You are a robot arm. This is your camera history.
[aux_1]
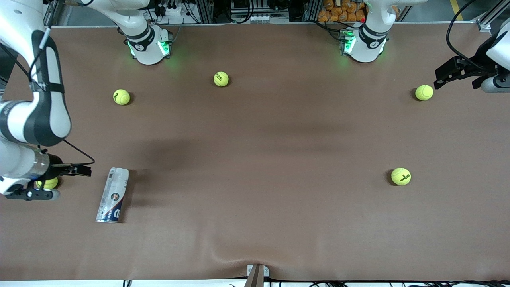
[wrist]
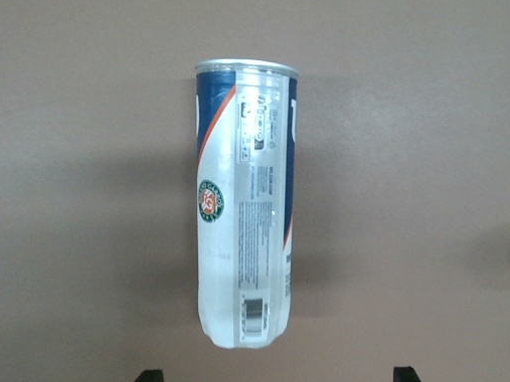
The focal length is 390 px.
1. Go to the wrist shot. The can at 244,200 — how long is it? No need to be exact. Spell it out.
Eight inches.
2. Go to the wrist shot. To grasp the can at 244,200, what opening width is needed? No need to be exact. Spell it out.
Three inches.
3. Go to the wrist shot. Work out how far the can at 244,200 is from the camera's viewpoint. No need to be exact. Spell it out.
Eleven inches.
